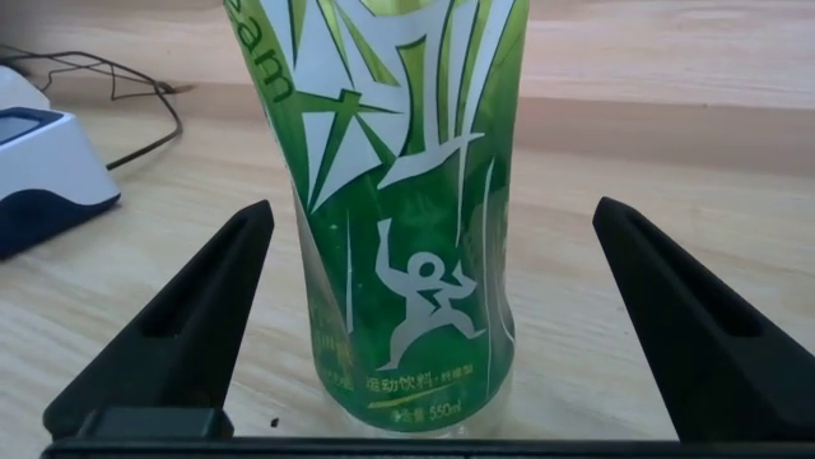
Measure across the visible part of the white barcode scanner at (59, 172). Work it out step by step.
True size: about 7.9 cm
Edge pixels: (59, 112), (59, 233)
Size in pixels = 233 - 112 = 121 px
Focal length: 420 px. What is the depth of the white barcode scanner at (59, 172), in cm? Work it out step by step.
Distance = focal length * true size / size in pixels = 420 * 7.9 / 121 = 27.4 cm
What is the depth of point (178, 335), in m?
0.073
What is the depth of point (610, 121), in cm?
33.3
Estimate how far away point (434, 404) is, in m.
0.114
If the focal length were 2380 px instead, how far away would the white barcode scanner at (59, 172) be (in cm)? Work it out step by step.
Distance = focal length * true size / size in pixels = 2380 * 7.9 / 121 = 155.4 cm
